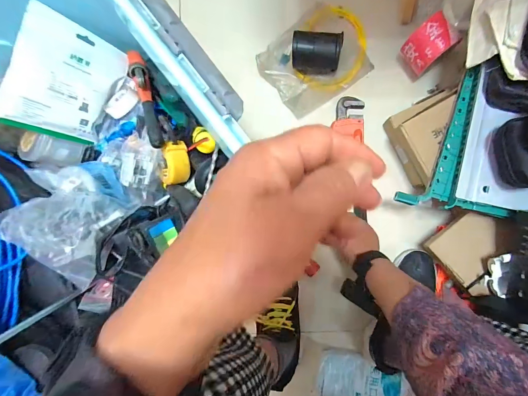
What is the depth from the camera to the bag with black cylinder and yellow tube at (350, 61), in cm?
57.1
